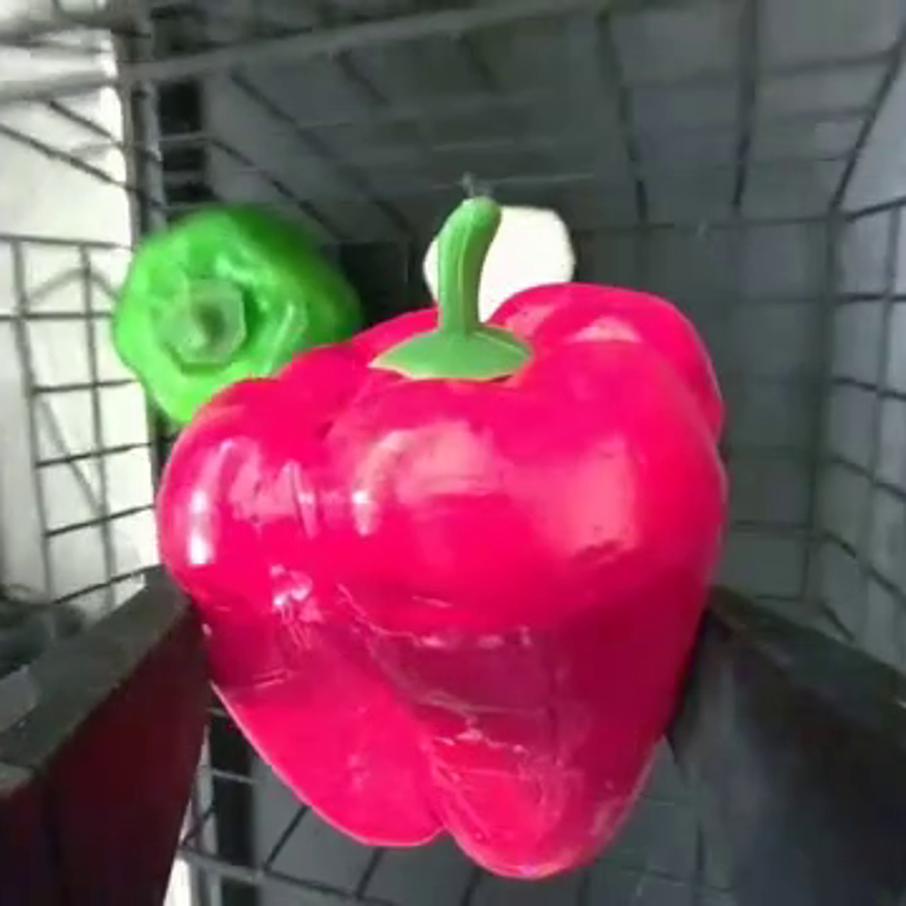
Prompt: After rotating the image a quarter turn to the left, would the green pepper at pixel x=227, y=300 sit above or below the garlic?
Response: below

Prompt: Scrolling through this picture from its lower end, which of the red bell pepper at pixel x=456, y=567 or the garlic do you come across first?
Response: the red bell pepper

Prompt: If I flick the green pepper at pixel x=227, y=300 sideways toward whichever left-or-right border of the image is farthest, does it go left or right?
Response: right

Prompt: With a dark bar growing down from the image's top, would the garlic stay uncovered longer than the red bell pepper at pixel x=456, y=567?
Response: no

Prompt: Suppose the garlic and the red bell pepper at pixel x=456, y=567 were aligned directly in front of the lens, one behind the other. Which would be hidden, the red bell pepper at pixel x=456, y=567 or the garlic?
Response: the garlic

